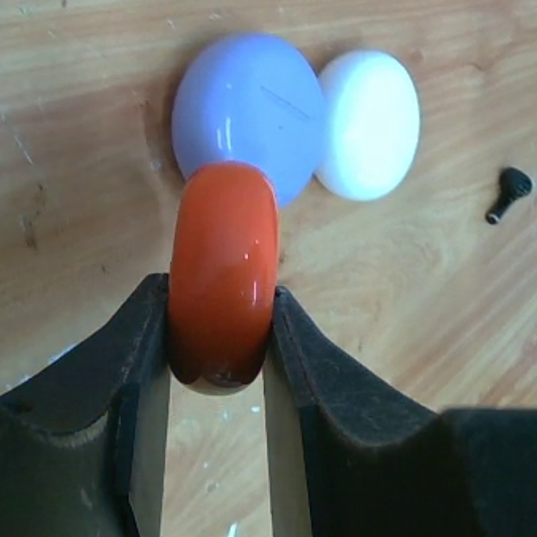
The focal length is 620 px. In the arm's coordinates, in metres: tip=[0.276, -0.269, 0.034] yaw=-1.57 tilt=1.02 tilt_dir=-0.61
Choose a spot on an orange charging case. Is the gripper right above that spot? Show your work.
Orange charging case: at (223, 269)
Spot straight below the gripper: (151, 278)
Offset right in the picture ≈ -0.024 m (measured in the arm's xy plane; from this camera angle, the point appears right of the landing spot)
Offset up in the picture ≈ 0.013 m
Picture right, in the arm's axes = (cos(yaw), sin(yaw)) = (cos(-1.57), sin(-1.57)) = (0.001, -1.000)
Picture up, in the arm's axes = (-sin(yaw), cos(yaw)) = (1.000, 0.001)
Move = offset right × picture right + offset up × picture up = -0.024 × (0.001, -1.000) + 0.013 × (1.000, 0.001) = (0.013, 0.024) m
Target = tip + move = (0.276, -0.269) + (0.013, 0.024) = (0.289, -0.245) m
Distance to move = √(0.013² + 0.024²) = 0.027 m
Lined up (within 0.02 m)? 0.027 ≥ 0.02, so no
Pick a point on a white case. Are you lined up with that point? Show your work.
White case: at (369, 127)
Spot straight below the gripper: (151, 278)
Offset right in the picture ≈ 0.069 m
Offset up in the picture ≈ 0.043 m
Picture right, in the arm's axes = (cos(yaw), sin(yaw)) = (cos(-1.57), sin(-1.57)) = (0.001, -1.000)
Picture up, in the arm's axes = (-sin(yaw), cos(yaw)) = (1.000, 0.001)
Move = offset right × picture right + offset up × picture up = 0.069 × (0.001, -1.000) + 0.043 × (1.000, 0.001) = (0.043, -0.069) m
Target = tip + move = (0.276, -0.269) + (0.043, -0.069) = (0.319, -0.338) m
Distance to move = √(0.043² + (-0.069)²) = 0.081 m
Lined up (within 0.02 m)? 0.081 ≥ 0.02, so no
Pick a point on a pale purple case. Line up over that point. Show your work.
Pale purple case: at (248, 118)
Spot straight below the gripper: (151, 278)
Offset right in the picture ≈ 0.014 m
Offset up in the picture ≈ 0.043 m
Picture right, in the arm's axes = (cos(yaw), sin(yaw)) = (cos(-1.57), sin(-1.57)) = (0.001, -1.000)
Picture up, in the arm's axes = (-sin(yaw), cos(yaw)) = (1.000, 0.001)
Move = offset right × picture right + offset up × picture up = 0.014 × (0.001, -1.000) + 0.043 × (1.000, 0.001) = (0.043, -0.014) m
Target = tip + move = (0.276, -0.269) + (0.043, -0.014) = (0.319, -0.283) m
Distance to move = √(0.043² + (-0.014)²) = 0.045 m
Lined up before the move (within 0.02 m)? 0.045 ≥ 0.02, so no
